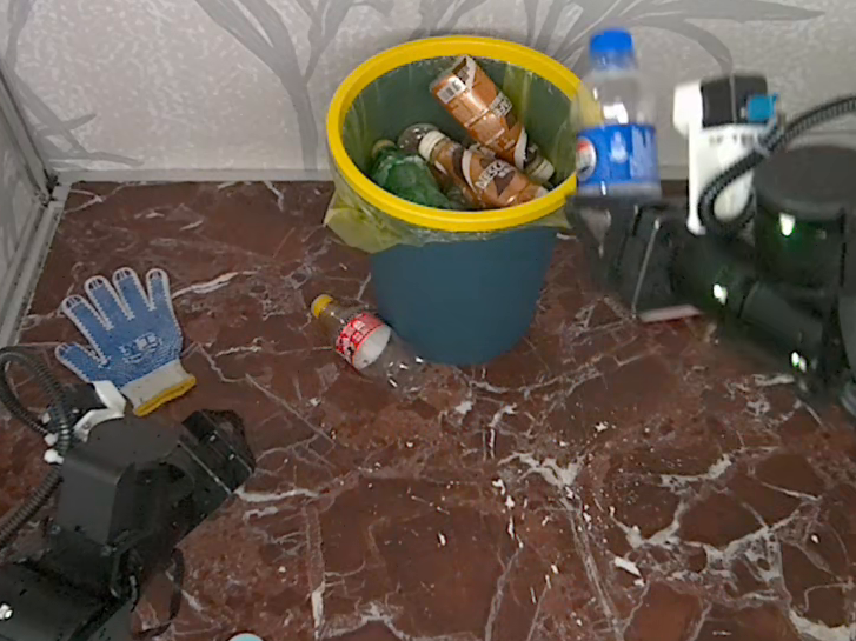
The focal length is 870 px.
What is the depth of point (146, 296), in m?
1.105
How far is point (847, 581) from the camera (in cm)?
87.5
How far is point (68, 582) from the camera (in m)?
0.535
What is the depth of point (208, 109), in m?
1.200
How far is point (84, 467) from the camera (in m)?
0.530
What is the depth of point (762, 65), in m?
1.161
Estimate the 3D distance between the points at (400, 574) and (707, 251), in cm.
52.3
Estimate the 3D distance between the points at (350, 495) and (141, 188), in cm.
56.2
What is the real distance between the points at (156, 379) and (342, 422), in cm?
22.8
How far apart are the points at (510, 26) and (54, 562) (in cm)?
81.1
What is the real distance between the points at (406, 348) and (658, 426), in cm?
30.4
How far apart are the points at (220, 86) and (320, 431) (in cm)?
49.1
